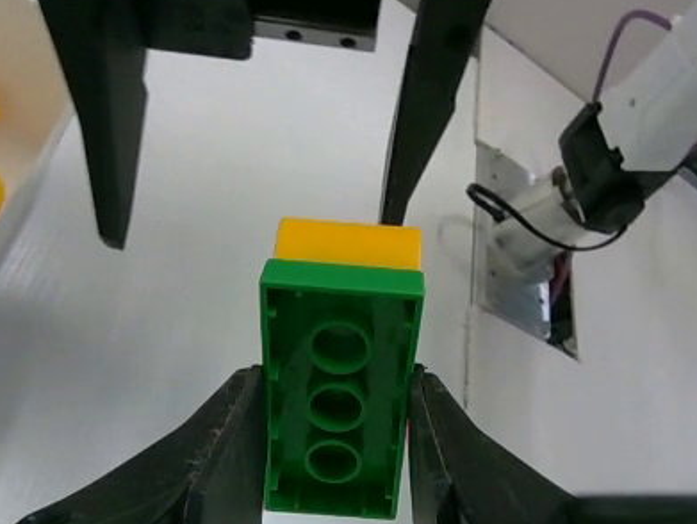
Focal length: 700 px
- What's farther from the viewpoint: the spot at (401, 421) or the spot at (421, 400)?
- the spot at (401, 421)
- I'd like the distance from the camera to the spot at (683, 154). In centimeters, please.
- 50.6 cm
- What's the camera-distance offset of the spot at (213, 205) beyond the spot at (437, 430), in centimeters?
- 38.0 cm
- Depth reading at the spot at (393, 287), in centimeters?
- 13.5 cm
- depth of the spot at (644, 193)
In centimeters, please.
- 54.4 cm
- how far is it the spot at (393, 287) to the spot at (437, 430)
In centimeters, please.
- 3.6 cm
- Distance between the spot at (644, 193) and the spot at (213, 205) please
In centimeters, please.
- 33.1 cm
